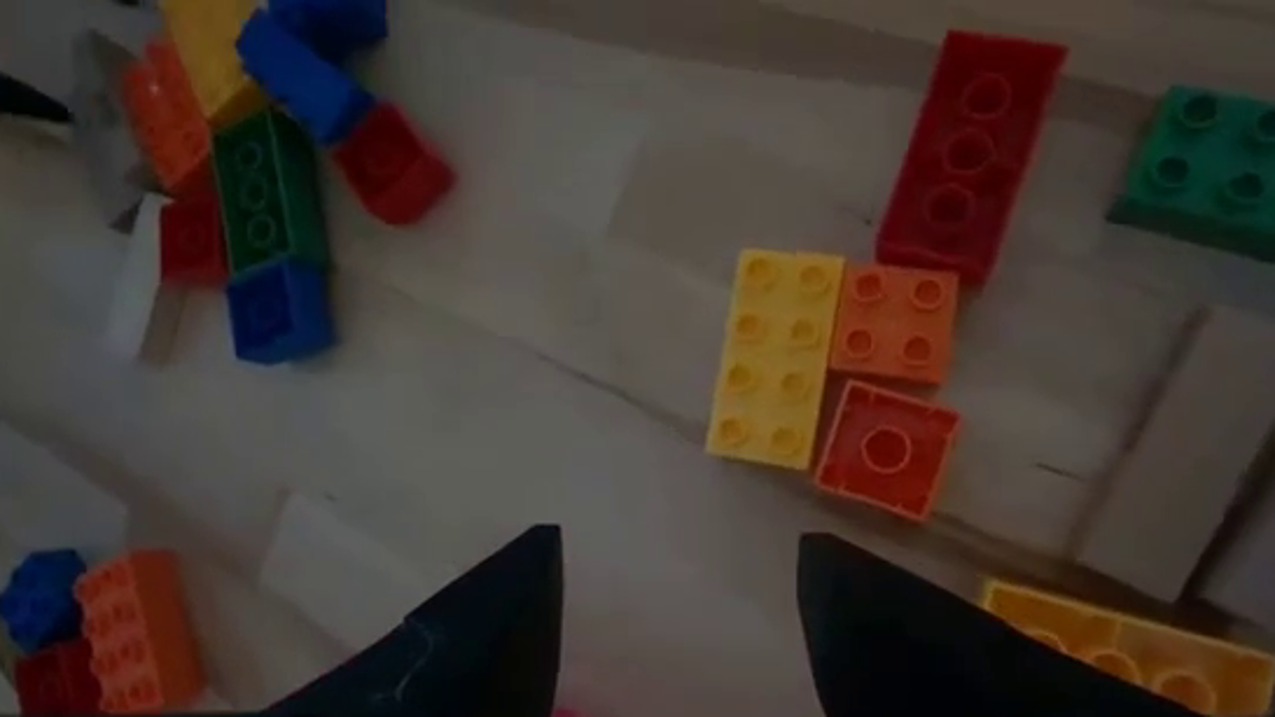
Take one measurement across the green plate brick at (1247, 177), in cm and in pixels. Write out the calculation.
Real size ≈ 3.6 cm
Opposite edges: (1231, 251), (1264, 103)
Size in the image = sqrt((1264 - 1231)^2 + (251 - 103)^2) = 152 px
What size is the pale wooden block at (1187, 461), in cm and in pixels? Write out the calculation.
Real size ≈ 7.5 cm
Opposite edges: (1120, 580), (1266, 322)
Size in the image = sqrt((1266 - 1120)^2 + (580 - 322)^2) = 296 px
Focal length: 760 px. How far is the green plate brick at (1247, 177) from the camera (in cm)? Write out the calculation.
Depth = focal length * real size / size in the image = 760 * 3.6 / 152 = 18.0 cm
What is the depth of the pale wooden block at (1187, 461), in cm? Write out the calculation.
Depth = focal length * real size / size in the image = 760 * 7.5 / 296 = 19.3 cm
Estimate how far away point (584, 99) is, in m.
0.28
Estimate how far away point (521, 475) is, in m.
0.28
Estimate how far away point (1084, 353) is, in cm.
21.6
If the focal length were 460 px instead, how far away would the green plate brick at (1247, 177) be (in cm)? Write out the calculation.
Depth = focal length * real size / size in the image = 460 * 3.6 / 152 = 10.9 cm
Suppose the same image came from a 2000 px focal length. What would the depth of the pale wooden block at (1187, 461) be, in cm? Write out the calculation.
Depth = focal length * real size / size in the image = 2000 * 7.5 / 296 = 50.7 cm
